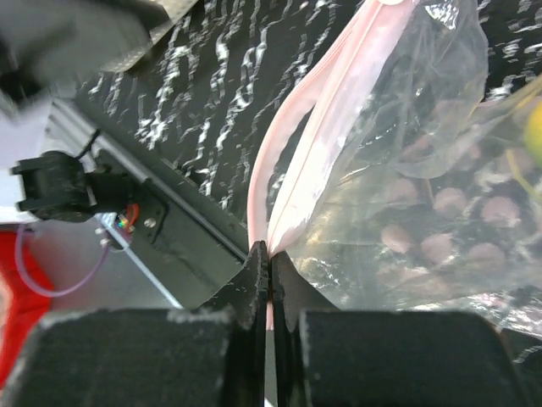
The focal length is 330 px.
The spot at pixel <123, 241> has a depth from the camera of 55.5 cm.
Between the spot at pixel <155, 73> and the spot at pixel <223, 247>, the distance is 28.9 cm.
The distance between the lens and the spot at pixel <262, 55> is 40.0 cm.
